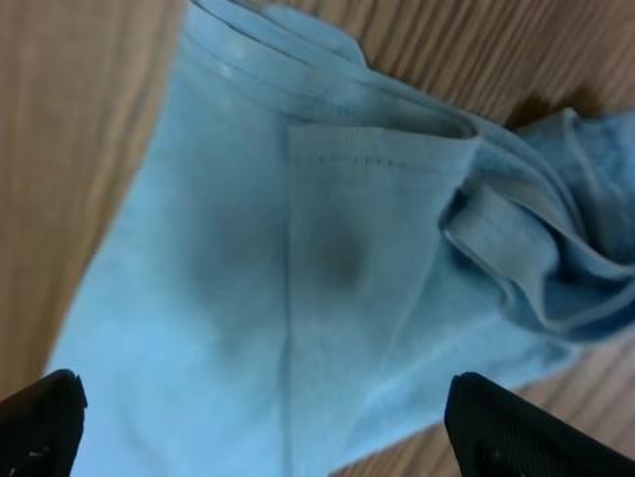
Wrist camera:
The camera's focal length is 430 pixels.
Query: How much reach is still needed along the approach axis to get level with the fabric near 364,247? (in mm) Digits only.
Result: 49
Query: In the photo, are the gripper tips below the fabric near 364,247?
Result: yes
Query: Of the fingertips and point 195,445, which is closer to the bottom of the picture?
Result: point 195,445
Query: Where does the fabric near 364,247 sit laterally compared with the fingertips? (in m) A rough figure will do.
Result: 0.03 right
